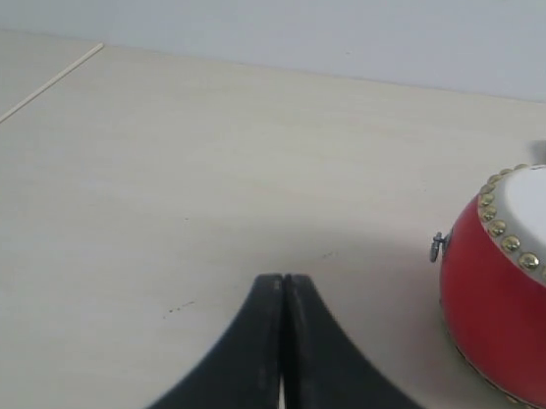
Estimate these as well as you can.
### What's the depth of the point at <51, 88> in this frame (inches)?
23.2 inches

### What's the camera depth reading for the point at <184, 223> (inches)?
15.7 inches

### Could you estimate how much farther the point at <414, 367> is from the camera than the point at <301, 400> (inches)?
9.1 inches

